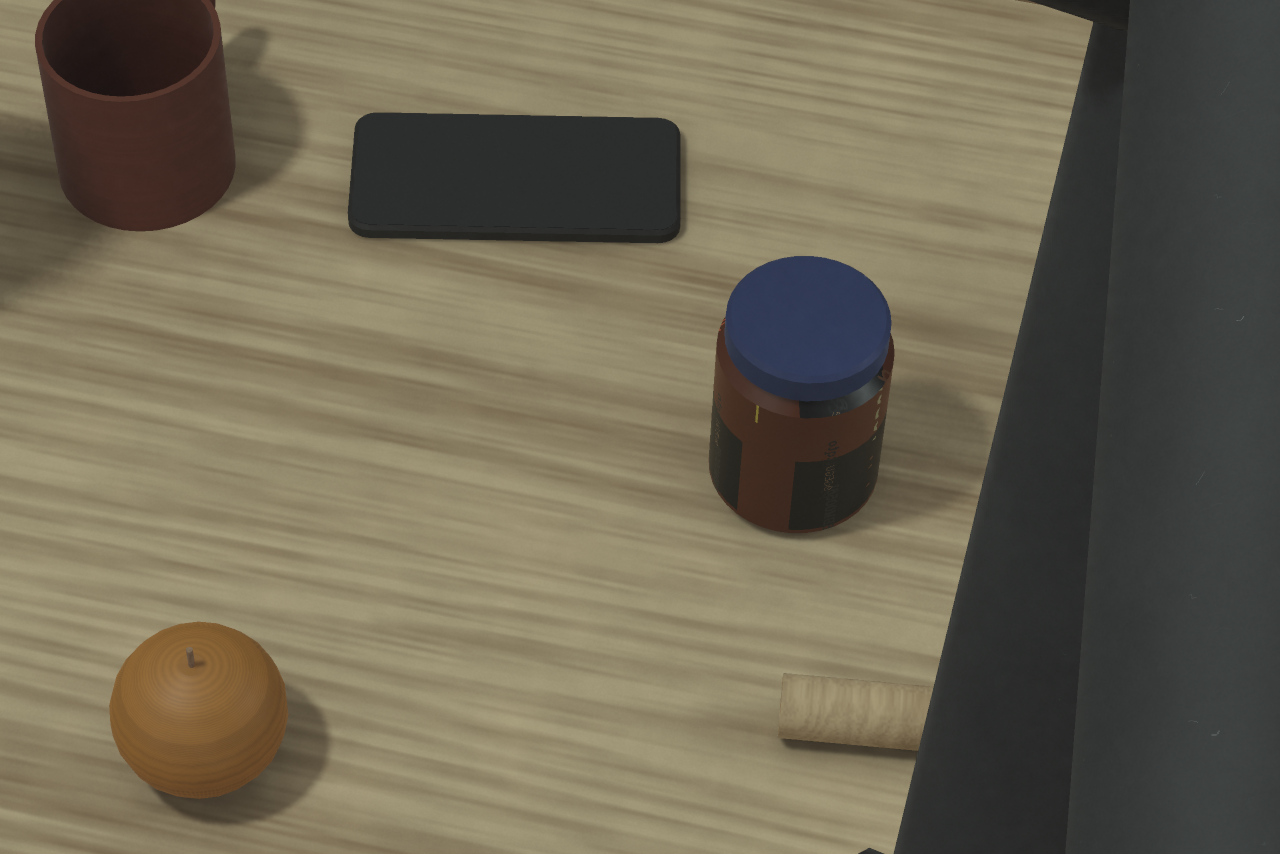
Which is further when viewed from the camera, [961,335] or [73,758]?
[961,335]

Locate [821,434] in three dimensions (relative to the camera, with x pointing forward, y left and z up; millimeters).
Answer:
(1204, -70, -3)

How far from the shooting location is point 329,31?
1.428m

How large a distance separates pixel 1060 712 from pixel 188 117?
625 millimetres

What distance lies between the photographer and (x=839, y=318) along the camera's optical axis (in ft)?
3.935

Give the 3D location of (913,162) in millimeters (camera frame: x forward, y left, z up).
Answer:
(1387, -121, 117)

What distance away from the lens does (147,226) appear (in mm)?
1349

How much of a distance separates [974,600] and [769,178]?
59.2 centimetres

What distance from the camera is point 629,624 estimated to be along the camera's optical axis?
123.2 centimetres

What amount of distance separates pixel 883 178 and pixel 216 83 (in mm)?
295

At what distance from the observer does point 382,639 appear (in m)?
1.225

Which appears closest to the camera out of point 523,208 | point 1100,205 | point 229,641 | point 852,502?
point 1100,205

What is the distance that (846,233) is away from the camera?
1360 mm

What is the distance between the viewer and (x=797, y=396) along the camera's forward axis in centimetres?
118.9

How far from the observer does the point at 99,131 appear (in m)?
1.304

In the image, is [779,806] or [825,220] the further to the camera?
[825,220]

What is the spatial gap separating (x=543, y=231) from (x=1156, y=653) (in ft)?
2.607
